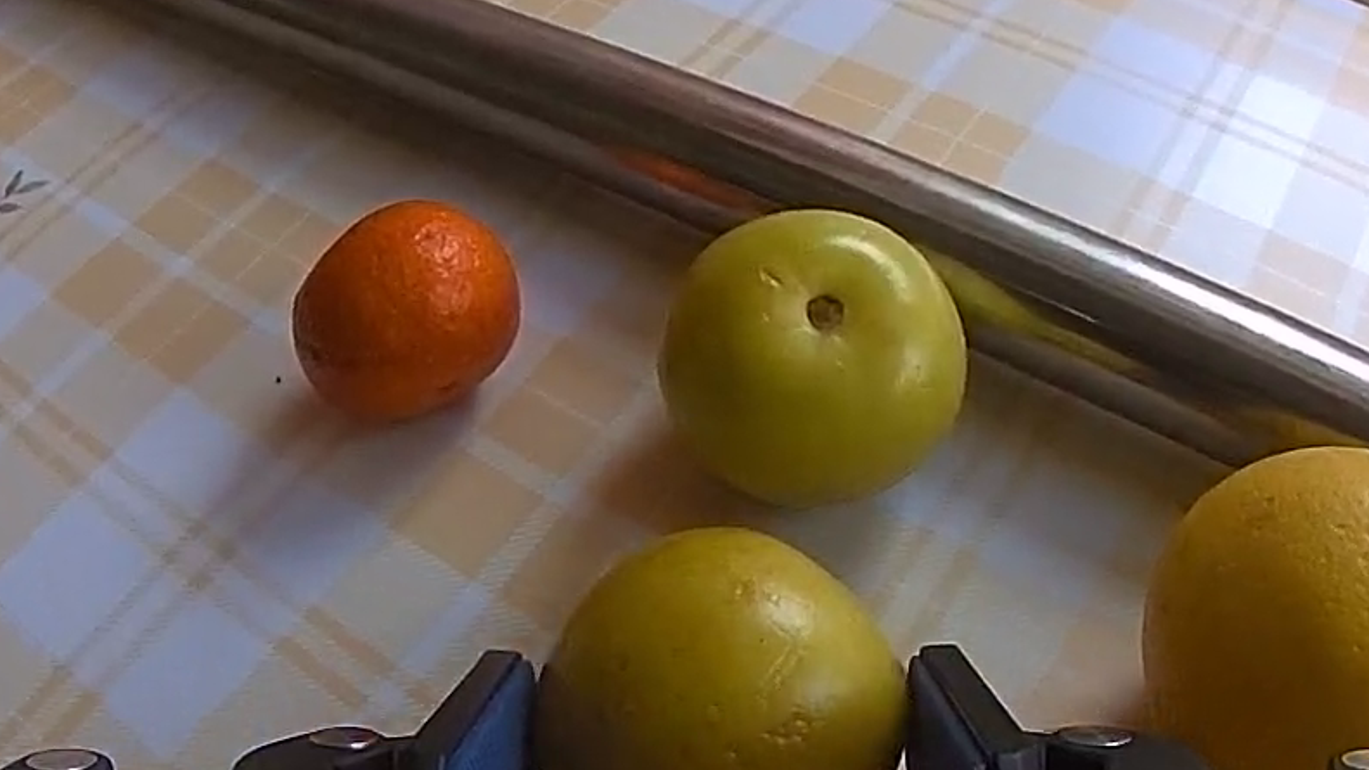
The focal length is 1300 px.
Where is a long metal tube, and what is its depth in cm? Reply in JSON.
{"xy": [1084, 312], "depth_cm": 21.0}
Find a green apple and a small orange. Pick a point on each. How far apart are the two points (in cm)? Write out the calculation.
Green apple: pixel (814, 343), depth: about 18.8 cm
Small orange: pixel (411, 312), depth: about 20.7 cm
Offset in the image plane: about 6.4 cm
Depth offset = 20.7 - 18.8 = 1.9 cm
Distance = sqrt(offset in the image plane^2 + depth offset^2) = sqrt(6.4^2 + 1.9^2) = 6.7 cm
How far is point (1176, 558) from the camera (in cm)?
17.0
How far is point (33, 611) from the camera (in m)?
0.205
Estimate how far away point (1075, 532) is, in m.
0.211
